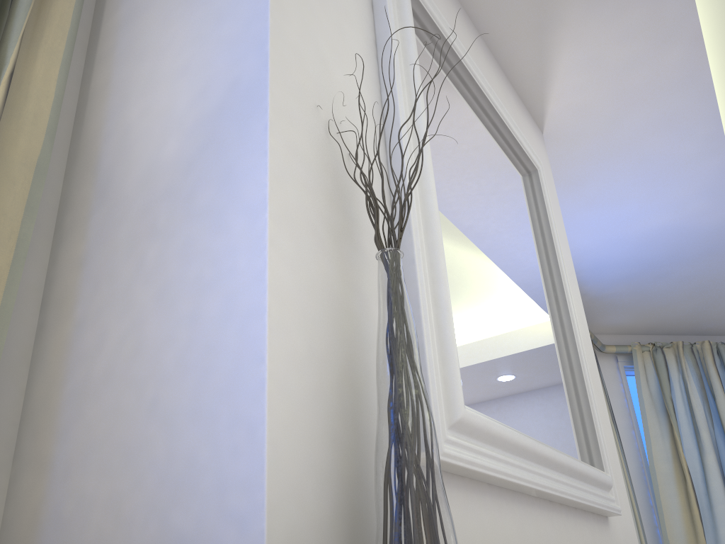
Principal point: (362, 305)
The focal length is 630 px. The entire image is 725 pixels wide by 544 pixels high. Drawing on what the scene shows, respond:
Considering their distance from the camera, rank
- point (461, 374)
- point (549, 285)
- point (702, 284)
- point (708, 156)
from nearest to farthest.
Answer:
point (461, 374)
point (549, 285)
point (708, 156)
point (702, 284)

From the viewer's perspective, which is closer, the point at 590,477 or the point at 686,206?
the point at 590,477

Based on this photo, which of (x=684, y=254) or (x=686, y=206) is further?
(x=684, y=254)

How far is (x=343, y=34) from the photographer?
0.89 metres

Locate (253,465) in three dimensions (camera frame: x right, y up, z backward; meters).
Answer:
(-0.09, -0.13, -0.51)

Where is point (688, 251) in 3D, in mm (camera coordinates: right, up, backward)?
(1475, 247, -2837)

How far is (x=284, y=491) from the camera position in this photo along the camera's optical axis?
0.51 meters

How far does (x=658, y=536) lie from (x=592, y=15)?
2662mm

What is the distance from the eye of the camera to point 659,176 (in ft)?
7.58

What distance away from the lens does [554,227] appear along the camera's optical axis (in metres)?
1.57

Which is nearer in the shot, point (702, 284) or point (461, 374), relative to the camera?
point (461, 374)

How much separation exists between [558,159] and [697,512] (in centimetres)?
211

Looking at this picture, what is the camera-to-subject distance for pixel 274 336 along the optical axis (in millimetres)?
560

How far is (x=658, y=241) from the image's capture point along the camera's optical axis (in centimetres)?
275

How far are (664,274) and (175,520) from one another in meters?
2.99

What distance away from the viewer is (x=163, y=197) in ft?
2.38

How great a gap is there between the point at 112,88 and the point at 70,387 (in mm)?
449

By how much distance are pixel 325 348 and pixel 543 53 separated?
4.78 feet

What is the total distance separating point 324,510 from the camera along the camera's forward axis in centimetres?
55

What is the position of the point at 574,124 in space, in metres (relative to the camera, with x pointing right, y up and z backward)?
(0.68, 0.59, -2.02)

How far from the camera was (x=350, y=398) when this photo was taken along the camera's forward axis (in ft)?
2.08

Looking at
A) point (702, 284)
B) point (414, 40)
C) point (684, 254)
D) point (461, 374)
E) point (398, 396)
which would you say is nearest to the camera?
point (398, 396)

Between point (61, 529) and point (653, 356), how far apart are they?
11.6 ft
